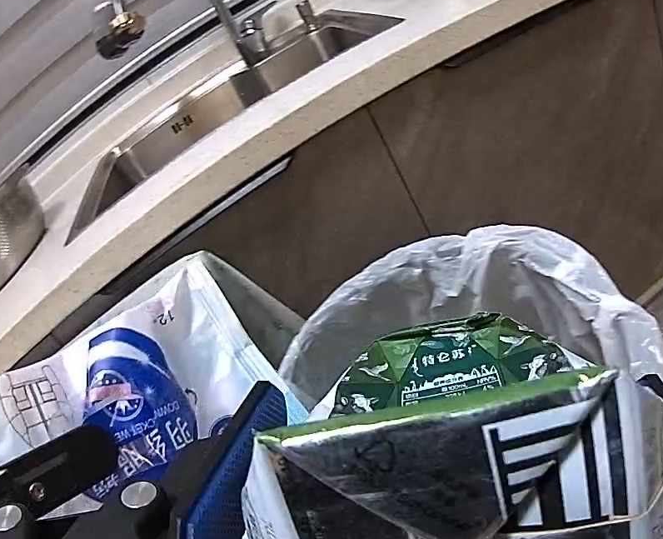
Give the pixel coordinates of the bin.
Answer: (538, 269)
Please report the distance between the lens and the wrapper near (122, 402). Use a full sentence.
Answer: From the lens, the wrapper near (122, 402) is about 160 millimeters away.
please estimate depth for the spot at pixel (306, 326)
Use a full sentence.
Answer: The range from the camera to the spot at pixel (306, 326) is 368 millimeters.
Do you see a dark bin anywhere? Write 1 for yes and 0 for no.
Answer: 0
